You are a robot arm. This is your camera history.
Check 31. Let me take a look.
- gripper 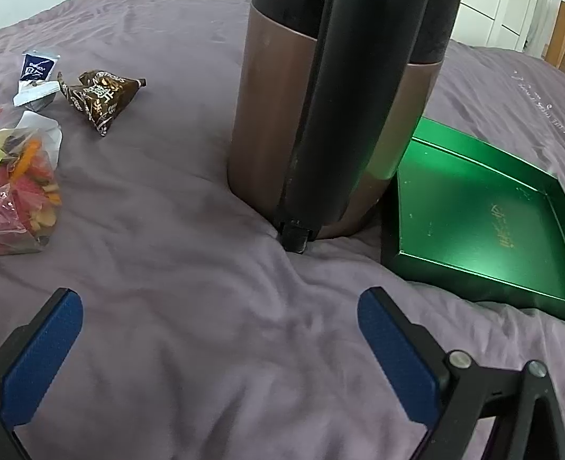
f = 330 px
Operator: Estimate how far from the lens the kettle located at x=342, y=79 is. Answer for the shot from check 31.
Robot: 0.101 meters
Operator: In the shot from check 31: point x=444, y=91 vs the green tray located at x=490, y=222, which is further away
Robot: point x=444, y=91
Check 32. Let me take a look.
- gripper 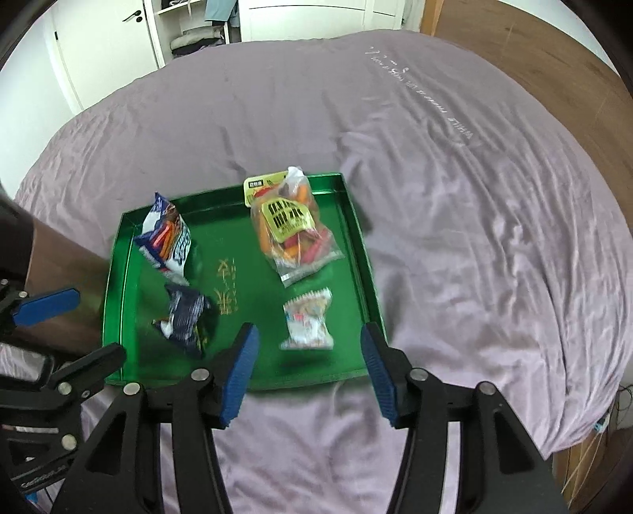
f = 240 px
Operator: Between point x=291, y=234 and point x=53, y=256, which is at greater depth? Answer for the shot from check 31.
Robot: point x=291, y=234
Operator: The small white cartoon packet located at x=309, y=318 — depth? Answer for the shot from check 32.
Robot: 0.206 meters
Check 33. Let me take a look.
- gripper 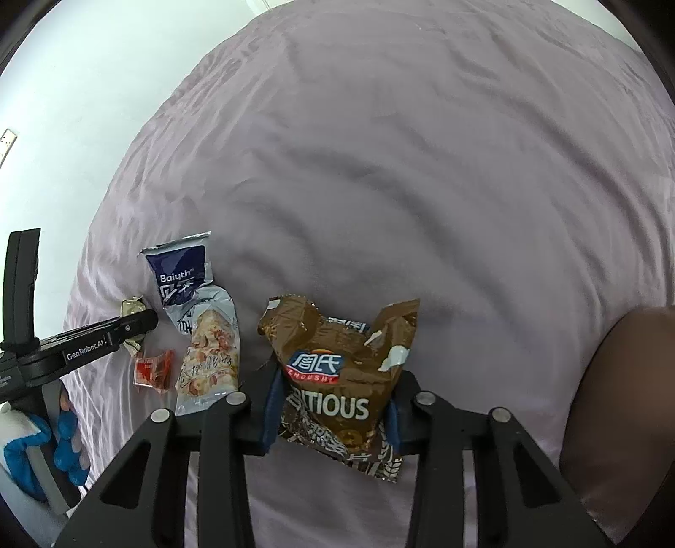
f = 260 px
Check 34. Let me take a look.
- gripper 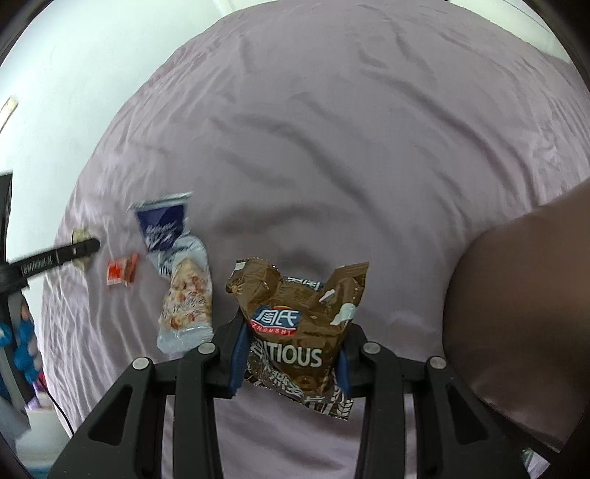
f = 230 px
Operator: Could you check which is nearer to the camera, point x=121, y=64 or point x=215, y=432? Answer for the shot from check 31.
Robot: point x=215, y=432
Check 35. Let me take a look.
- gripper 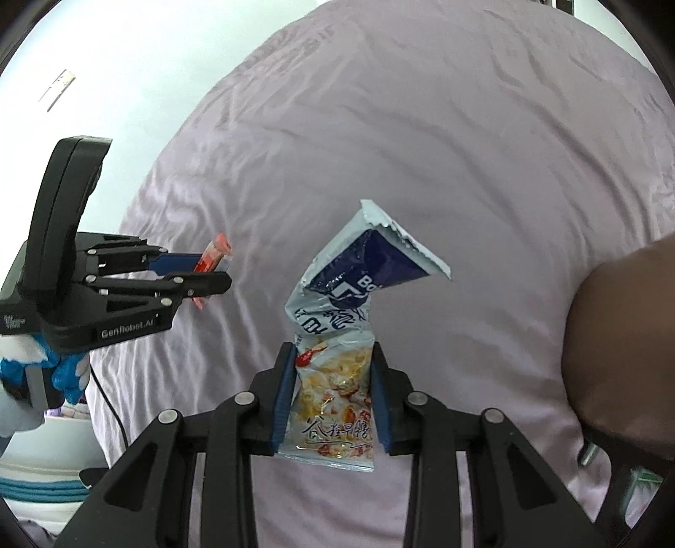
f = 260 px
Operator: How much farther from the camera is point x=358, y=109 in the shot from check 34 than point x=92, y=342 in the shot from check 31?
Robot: 0.034 meters
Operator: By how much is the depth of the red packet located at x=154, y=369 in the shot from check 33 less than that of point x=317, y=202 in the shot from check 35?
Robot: 0.052 meters
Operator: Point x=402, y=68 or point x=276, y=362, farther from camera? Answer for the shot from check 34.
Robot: point x=402, y=68
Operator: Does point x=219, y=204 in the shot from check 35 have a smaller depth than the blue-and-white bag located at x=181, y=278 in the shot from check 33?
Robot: no
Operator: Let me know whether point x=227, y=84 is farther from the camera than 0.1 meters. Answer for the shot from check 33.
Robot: yes
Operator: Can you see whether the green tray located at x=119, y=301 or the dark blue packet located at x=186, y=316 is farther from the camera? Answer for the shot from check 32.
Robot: the green tray
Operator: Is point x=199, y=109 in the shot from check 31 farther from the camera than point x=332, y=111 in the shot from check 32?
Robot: no
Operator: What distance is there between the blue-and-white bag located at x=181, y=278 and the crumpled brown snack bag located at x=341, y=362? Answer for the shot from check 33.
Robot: 0.112 meters
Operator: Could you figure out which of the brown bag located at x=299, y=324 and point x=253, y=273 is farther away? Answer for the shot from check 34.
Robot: point x=253, y=273
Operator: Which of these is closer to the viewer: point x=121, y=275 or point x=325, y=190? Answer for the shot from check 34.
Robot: point x=325, y=190
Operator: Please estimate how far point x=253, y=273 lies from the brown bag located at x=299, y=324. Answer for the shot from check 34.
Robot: 0.039 meters
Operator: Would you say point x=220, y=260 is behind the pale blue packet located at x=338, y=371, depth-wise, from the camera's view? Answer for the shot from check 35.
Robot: yes
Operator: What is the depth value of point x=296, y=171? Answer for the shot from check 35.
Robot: 0.228 meters
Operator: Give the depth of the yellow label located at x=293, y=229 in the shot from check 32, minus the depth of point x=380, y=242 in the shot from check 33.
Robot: 0.068 meters
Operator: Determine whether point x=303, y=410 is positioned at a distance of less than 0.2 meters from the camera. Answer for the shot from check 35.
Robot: yes
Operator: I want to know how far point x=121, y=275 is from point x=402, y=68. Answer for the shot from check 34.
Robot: 0.379 meters
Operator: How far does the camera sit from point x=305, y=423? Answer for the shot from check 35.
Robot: 0.096 meters
